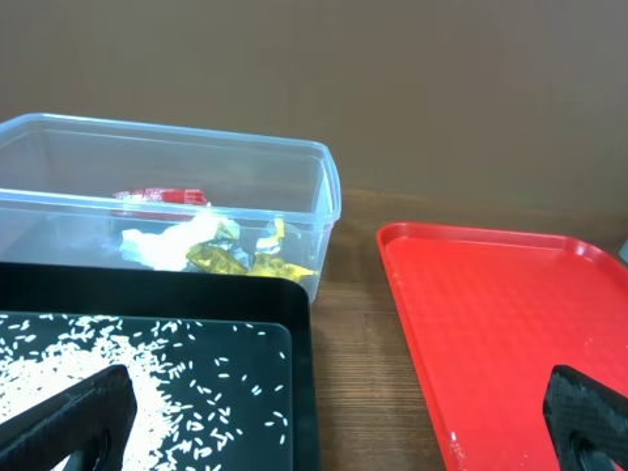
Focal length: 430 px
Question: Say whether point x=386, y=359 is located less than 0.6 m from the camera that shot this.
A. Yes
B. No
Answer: A.

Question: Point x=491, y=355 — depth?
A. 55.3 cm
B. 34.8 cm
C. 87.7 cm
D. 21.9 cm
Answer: B.

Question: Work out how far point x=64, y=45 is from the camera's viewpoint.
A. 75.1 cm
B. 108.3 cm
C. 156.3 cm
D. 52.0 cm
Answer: D.

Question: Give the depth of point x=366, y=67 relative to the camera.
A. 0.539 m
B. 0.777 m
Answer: A.

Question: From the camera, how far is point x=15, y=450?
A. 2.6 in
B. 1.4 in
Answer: A.

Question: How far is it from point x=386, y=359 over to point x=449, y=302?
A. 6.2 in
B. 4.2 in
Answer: B.

